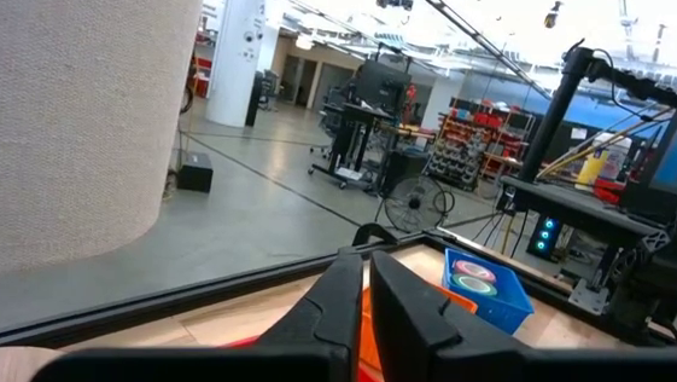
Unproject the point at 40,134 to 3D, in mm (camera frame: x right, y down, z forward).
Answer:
(-97, -18, 124)

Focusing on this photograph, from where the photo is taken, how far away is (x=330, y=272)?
0.09 meters

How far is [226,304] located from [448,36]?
452.3 centimetres

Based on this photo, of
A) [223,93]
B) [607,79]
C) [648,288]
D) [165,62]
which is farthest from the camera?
[223,93]

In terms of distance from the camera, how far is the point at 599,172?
4.286ft

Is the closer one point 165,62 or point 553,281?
point 165,62

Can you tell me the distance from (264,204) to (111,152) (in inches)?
106.75

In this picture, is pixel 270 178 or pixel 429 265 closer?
pixel 429 265

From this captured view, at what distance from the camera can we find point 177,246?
1926 mm

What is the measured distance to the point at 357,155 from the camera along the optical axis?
3661 millimetres

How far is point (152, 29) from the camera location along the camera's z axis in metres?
0.14

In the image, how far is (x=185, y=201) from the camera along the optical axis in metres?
2.49

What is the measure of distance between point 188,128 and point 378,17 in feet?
7.96

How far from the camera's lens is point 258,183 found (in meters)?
3.27

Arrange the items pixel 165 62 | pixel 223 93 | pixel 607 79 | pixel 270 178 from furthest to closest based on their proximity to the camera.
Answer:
pixel 223 93 → pixel 270 178 → pixel 607 79 → pixel 165 62

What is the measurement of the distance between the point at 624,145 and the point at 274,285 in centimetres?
129.4

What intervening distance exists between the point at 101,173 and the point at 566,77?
3.981ft

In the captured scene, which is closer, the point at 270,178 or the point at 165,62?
the point at 165,62

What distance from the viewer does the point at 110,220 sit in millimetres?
155

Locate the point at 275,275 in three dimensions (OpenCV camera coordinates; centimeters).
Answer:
(-8.1, 10.8, 50.1)

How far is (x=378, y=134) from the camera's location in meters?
3.69

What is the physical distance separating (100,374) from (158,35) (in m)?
0.14

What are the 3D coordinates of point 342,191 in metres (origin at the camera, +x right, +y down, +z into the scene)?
(0.030, 0.008, 3.668)
